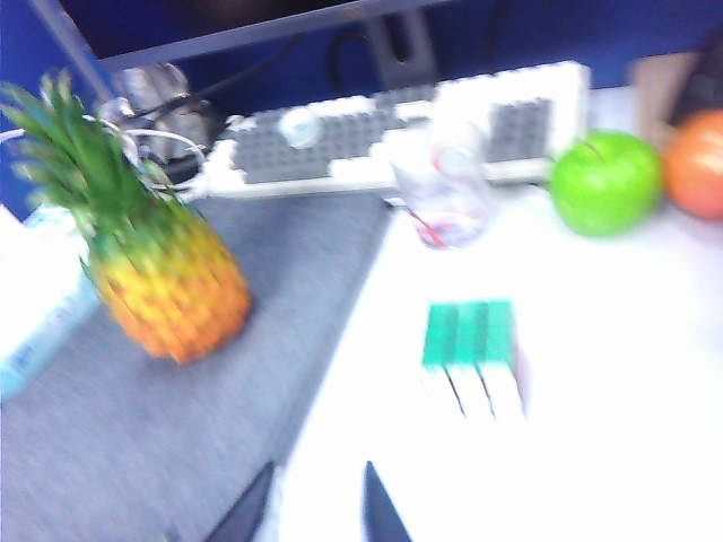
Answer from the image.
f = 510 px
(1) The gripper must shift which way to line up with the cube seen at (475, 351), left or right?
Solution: right
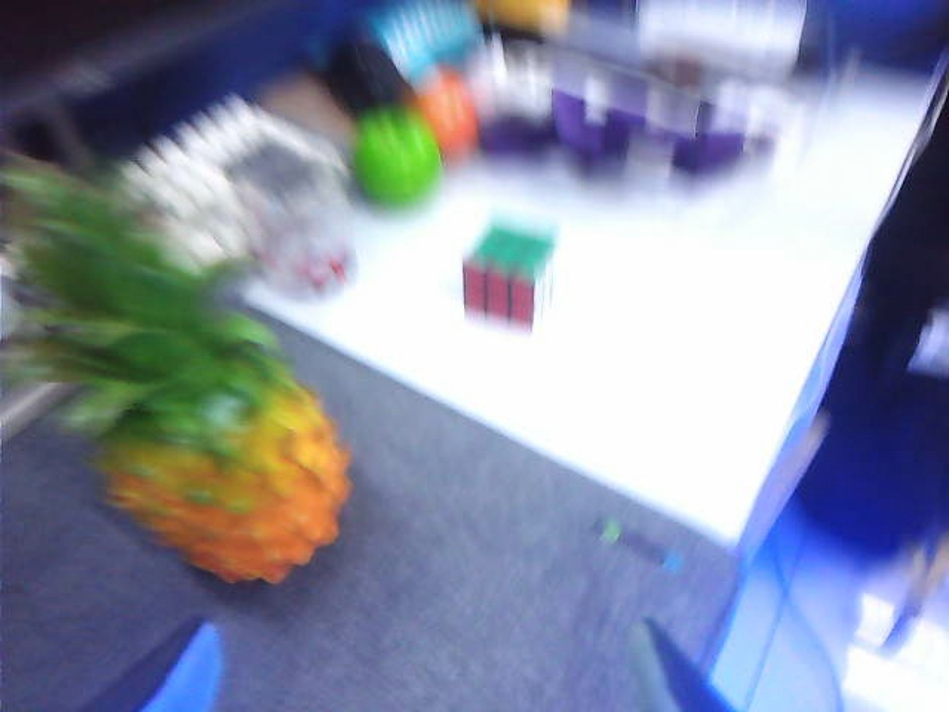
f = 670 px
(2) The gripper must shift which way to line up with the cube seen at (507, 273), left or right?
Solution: right
